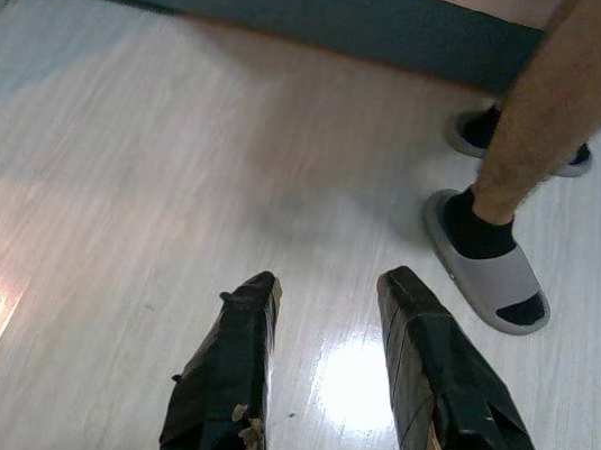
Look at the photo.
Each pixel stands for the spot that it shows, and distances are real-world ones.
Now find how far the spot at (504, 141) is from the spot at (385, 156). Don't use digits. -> Two hundred eighty-six millimetres.
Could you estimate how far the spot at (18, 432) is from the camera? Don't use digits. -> Six hundred four millimetres.
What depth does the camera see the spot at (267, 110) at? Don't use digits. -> Eight hundred thirty-nine millimetres.
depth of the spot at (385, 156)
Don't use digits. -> Eight hundred sixteen millimetres.
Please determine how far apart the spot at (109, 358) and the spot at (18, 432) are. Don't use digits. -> One hundred forty-nine millimetres.
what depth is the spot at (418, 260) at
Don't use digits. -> Seven hundred thirty-eight millimetres.
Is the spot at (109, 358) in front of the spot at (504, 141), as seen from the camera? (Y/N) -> N.
